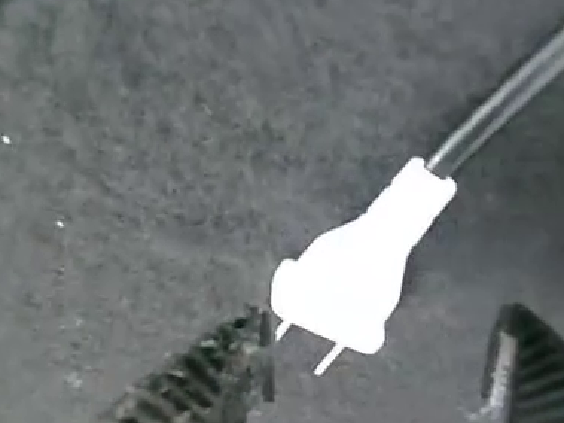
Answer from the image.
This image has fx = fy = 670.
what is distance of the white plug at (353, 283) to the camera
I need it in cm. 12.8cm
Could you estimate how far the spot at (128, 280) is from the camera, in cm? 14.5cm
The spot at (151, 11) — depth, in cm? 10.8cm
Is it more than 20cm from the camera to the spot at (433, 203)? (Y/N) N
